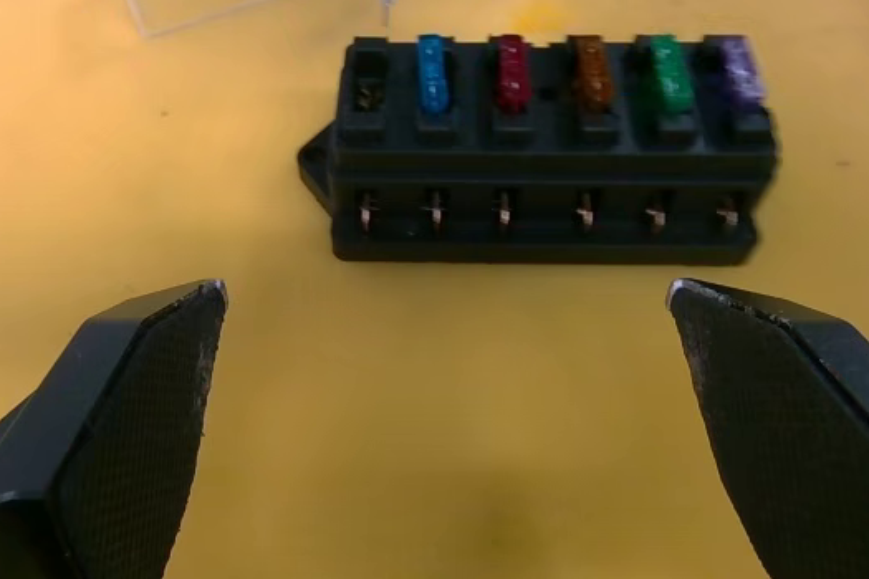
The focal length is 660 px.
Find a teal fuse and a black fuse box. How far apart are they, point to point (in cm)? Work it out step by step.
Teal fuse: pixel (674, 90), depth ≈ 13.8 cm
Black fuse box: pixel (629, 151), depth ≈ 13.7 cm
Gap in the image plane ≈ 1.6 cm
Depth gap = 13.8 − 13.7 = 0.1 cm
Straight-line distance = √(gap in the image plane² + depth gap²) = √(1.6² + 0.1²) = 1.6 cm
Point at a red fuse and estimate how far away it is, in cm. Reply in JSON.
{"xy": [512, 86], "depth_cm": 14.0}
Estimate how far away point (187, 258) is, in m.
0.152
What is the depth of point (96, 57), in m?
0.192
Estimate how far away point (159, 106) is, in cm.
18.0
